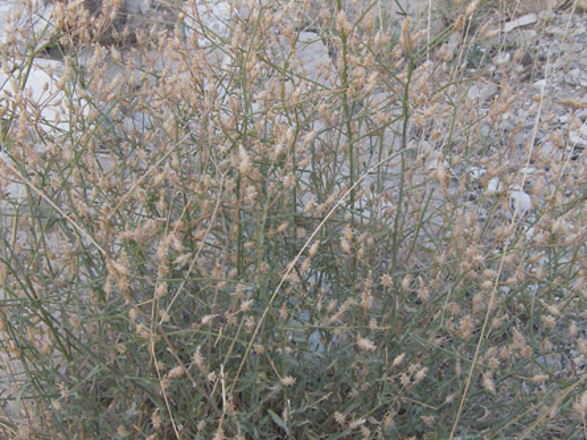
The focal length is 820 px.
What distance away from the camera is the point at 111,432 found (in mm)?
1787

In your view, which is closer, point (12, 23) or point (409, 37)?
point (409, 37)

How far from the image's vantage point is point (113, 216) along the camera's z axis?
1.56 m

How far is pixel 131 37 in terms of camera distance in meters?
3.88

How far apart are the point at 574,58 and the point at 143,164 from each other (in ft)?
8.31

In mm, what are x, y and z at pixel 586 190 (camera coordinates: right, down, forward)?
(696, -64, 2010)

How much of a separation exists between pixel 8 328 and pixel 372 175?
0.95 meters

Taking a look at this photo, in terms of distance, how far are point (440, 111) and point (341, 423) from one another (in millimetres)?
1027

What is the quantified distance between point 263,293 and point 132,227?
0.38 m

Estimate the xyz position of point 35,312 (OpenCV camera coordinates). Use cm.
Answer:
(-55, 20, 170)

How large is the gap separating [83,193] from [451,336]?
0.90 meters

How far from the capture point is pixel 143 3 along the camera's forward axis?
13.1ft

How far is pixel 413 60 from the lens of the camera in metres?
1.63

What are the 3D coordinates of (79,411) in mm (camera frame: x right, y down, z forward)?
(-473, 424, 1761)

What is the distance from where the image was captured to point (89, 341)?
5.79 feet

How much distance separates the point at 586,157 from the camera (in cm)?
216

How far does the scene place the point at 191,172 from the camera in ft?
6.60

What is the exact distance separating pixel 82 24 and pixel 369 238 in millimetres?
837

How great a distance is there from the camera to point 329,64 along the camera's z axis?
2.18 m

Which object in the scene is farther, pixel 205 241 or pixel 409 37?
pixel 205 241
